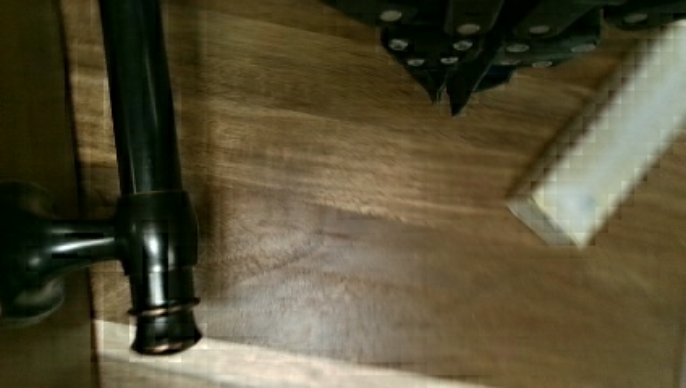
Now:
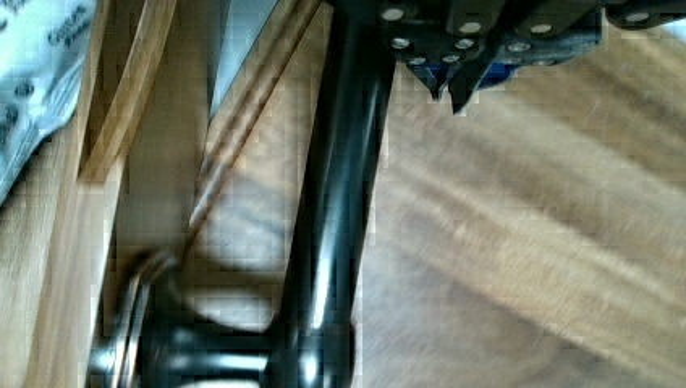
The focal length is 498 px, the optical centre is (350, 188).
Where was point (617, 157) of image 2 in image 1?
[324, 38]
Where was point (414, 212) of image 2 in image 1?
hidden
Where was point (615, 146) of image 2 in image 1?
[319, 29]
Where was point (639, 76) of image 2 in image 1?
out of view
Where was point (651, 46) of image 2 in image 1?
out of view
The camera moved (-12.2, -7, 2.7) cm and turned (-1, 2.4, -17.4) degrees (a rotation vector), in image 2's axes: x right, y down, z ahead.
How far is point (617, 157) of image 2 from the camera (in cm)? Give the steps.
In image 1: (324, 38)
Lens distortion: small
With the camera's turn undone = (324, 38) rotated by (1, -2.4, 17.4) degrees = (351, 24)
Parallax in x = 351 - 617 = -266 px
Pixels from centre = 351 - 350 = 1 px
Depth = (focal length * move right - pixels from centre * move ahead) / parallax = (498 * (-12.2) - 1 * 2.7) / (-266) = (-6075.6 - 2.7) / (-266) = -6078.3 / (-266) = 22.9 cm
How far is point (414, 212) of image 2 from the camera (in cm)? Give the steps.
In image 1: hidden, so can't triangulate
Depth by eye ≈ 21.8 cm
